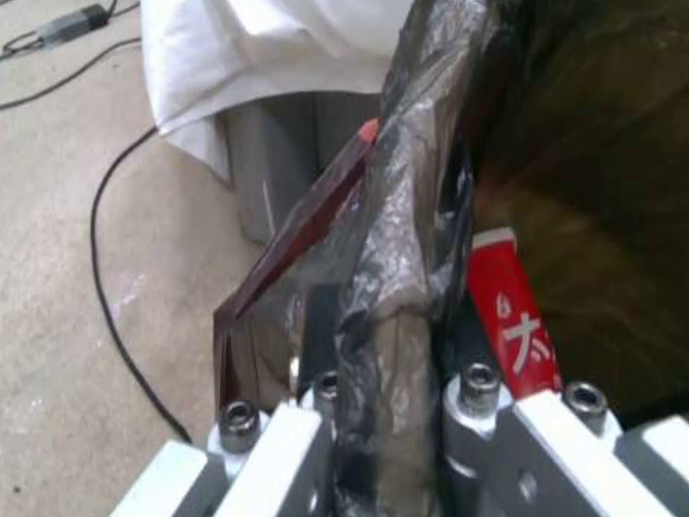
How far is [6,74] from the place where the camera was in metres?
1.052

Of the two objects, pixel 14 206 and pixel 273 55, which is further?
pixel 14 206

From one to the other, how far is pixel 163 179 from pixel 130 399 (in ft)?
1.097

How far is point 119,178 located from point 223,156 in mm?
350

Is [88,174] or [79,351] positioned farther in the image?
[88,174]

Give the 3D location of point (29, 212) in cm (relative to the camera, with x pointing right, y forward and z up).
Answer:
(-49.5, 74.7, 5.4)

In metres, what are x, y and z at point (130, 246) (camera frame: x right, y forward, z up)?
(-0.308, 0.686, 0.013)

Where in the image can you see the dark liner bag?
(397,220)

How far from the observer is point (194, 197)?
0.744m

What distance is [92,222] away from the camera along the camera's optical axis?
0.713 meters

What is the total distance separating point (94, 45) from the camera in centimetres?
112.9

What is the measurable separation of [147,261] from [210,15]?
33.9 centimetres

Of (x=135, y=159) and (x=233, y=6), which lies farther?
(x=135, y=159)

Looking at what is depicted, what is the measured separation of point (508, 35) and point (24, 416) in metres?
0.583

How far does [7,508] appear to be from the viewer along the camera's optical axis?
46.1 centimetres

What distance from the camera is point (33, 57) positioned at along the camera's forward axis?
3.627 feet

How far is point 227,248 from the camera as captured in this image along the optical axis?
67.4 cm

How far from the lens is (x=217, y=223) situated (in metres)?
0.707
